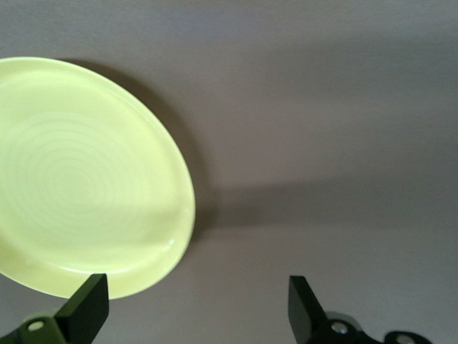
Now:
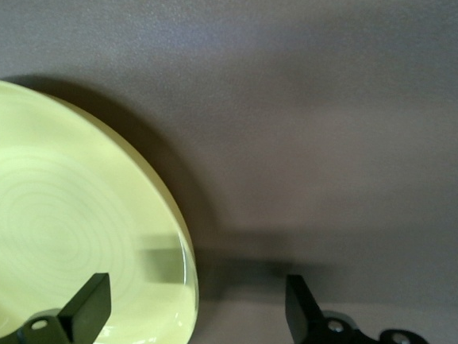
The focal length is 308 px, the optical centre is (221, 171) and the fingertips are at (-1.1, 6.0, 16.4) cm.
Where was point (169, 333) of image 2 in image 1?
[160, 260]
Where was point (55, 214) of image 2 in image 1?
[78, 166]
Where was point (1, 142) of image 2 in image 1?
[41, 108]
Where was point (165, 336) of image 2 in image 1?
[155, 263]
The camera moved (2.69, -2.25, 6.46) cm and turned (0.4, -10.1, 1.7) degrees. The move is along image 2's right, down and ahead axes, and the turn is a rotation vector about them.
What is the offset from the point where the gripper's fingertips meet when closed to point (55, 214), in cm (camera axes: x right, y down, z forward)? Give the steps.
Match in image 1: (78, 166)
Lens distortion: small
Corrected for the turn = (78, 166) rotated by (-0.4, 10.1, -1.7) degrees = (140, 172)
Shift in x = 140 - 55 = 85 px
Pixels from centre = 140 - 221 = -81 px
Depth = (focal length × move right - pixels from centre × move ahead) / shift = (308 × 2.69 - (-81) × 6.46) / 85 = (828.52 - (-523.26)) / 85 = 1351.78 / 85 = 15.9 cm
Right of the camera = (x - centre x) × depth / focal length = (55 - 221) × 15.9 / 308 = -8.6 cm
Down from the camera = (y - centre y) × depth / focal length = (214 - 171) × 15.9 / 308 = 2.2 cm
Offset = (right, down, depth) - fingertips = (-8.6, 2.2, 15.9) - (-1.1, 6.0, 16.4) = (-7.5, -3.8, -0.5) cm
Would closing now pinch that exact spot? no
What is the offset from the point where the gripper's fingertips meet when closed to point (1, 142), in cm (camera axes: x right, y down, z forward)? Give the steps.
Match in image 1: (41, 108)
Lens distortion: small
Corrected for the turn = (41, 108) rotated by (-0.4, 10.1, -1.7) degrees = (106, 119)
Shift in x = 106 - 1 = 105 px
Pixels from centre = 106 - 221 = -115 px
Depth = (focal length × move right - pixels from centre × move ahead) / shift = (308 × 2.69 - (-115) × 6.46) / 105 = (828.52 - (-742.9)) / 105 = 1571.42 / 105 = 15.0 cm
Right of the camera = (x - centre x) × depth / focal length = (1 - 221) × 15.0 / 308 = -10.7 cm
Down from the camera = (y - centre y) × depth / focal length = (142 - 171) × 15.0 / 308 = -1.4 cm
Offset = (right, down, depth) - fingertips = (-10.7, -1.4, 15.0) - (-1.1, 6.0, 16.4) = (-9.6, -7.4, -1.4) cm
Would closing now pinch that exact spot? no
